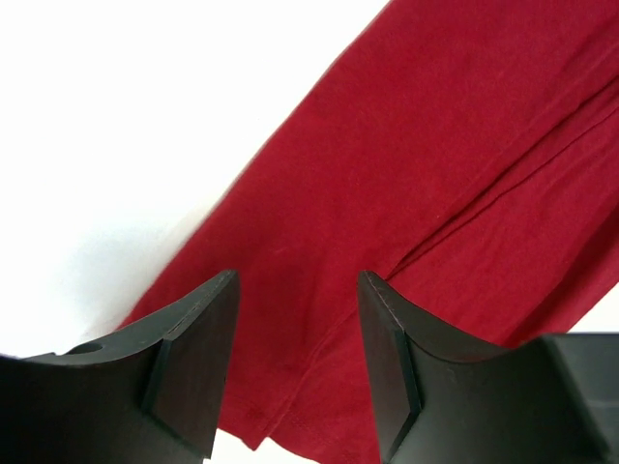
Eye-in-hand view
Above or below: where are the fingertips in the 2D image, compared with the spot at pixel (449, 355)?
above

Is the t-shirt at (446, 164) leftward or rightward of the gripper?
right

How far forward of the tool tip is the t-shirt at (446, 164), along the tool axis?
2.9 in

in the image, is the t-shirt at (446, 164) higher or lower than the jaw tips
higher

